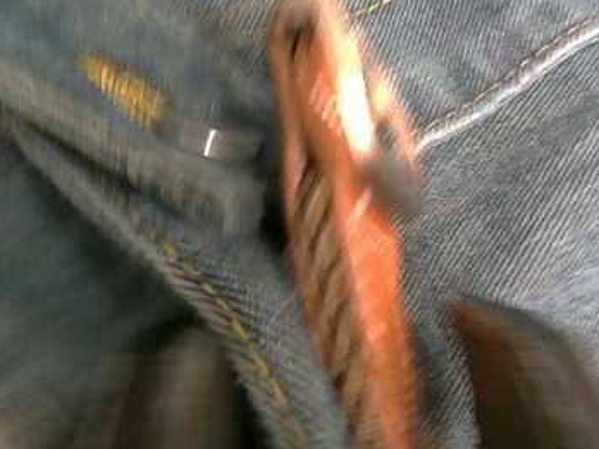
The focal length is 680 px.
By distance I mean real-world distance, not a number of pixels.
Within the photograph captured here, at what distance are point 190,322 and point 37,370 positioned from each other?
35 mm

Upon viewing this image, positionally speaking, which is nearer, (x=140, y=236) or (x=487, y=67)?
(x=140, y=236)

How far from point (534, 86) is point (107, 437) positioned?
0.373 feet

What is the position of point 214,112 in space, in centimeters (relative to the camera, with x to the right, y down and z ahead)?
(-1.4, -1.8, 11.0)

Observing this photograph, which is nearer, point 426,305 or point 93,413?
point 93,413

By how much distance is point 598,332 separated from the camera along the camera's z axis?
11.9 centimetres

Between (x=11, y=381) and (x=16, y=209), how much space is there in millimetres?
29

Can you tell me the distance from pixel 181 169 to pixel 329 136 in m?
0.021

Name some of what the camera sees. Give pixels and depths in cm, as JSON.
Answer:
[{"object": "buckle", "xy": [348, 98], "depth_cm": 8.3}]

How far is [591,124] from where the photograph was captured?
13.9 cm

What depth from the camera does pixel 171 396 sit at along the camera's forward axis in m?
0.066

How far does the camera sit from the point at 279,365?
78 millimetres

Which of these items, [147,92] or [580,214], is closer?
[147,92]

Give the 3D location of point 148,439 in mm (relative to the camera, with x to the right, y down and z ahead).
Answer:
(-14, 20, 62)

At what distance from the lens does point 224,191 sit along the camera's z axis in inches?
3.52

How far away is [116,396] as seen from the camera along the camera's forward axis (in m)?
0.066

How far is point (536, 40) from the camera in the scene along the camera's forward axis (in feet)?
0.484

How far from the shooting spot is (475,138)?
0.441 feet
